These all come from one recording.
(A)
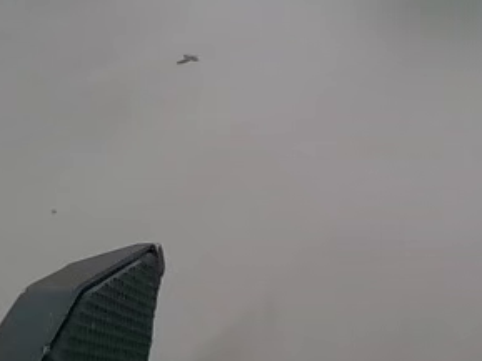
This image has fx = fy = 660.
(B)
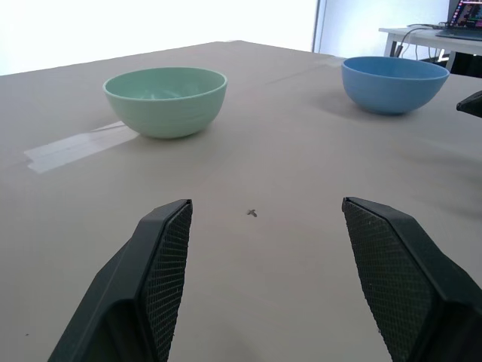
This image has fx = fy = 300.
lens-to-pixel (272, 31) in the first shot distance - 278mm.
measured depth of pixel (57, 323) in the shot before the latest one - 74mm.
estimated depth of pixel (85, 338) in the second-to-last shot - 77mm.
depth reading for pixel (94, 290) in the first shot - 82mm.
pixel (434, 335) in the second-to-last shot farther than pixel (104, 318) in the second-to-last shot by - 61mm.
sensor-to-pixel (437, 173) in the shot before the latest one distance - 195mm.
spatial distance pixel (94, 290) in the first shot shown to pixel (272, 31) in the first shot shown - 213mm.
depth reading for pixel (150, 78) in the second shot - 400mm.
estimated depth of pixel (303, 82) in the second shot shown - 554mm.
